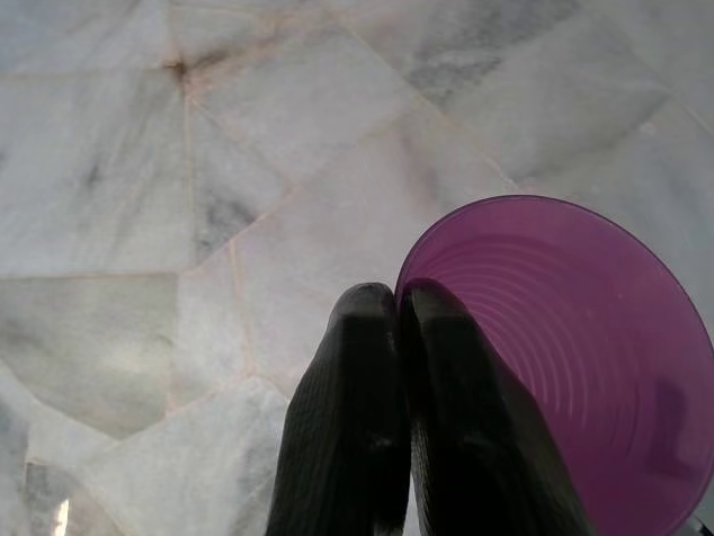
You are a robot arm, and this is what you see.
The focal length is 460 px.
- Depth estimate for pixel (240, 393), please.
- It's about 70.5 cm away.
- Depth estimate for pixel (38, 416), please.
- It's about 73.7 cm away.
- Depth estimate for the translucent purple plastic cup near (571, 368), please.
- It's about 12.4 cm away.
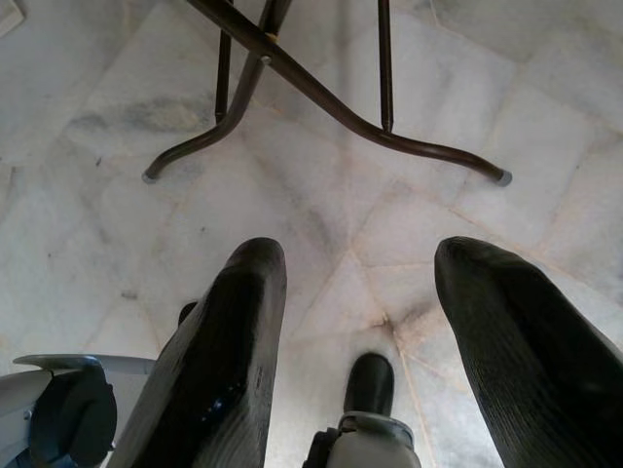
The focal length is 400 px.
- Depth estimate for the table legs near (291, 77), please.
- It's about 40.6 cm away.
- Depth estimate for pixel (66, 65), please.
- It's about 86.9 cm away.
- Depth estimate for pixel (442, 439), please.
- It's about 59.3 cm away.
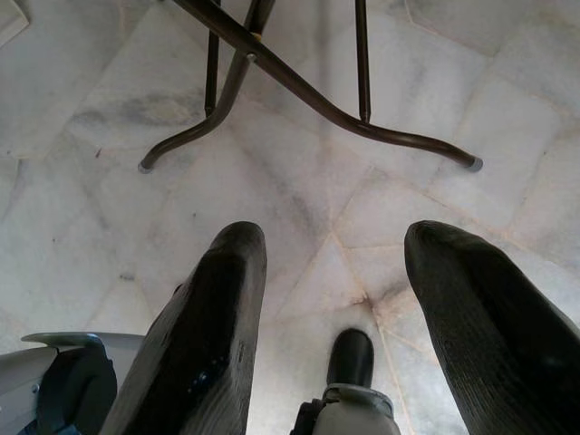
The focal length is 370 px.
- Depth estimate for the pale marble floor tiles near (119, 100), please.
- It's about 83.0 cm away.
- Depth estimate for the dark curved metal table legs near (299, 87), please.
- It's about 42.8 cm away.
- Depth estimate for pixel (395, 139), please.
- It's about 54.8 cm away.
